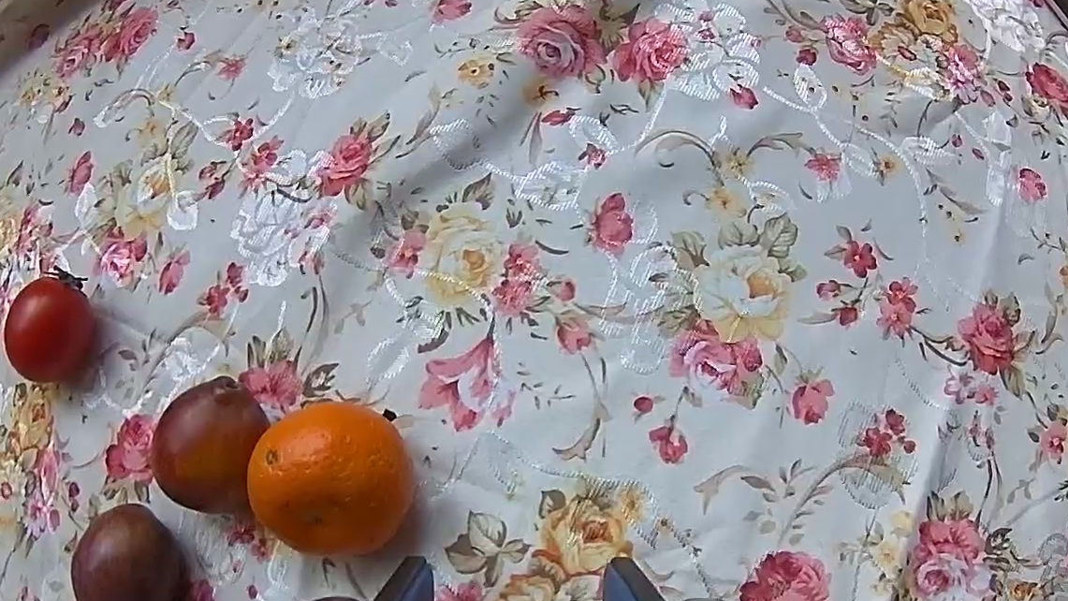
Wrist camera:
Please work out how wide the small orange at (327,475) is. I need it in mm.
About 42mm.
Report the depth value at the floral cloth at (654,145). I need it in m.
Roughly 0.198m from the viewpoint.
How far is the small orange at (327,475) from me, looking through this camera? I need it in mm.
Close to 158mm.
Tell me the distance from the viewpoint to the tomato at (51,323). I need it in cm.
Roughly 18.4cm.
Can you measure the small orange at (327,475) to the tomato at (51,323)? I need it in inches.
roughly 4.5in
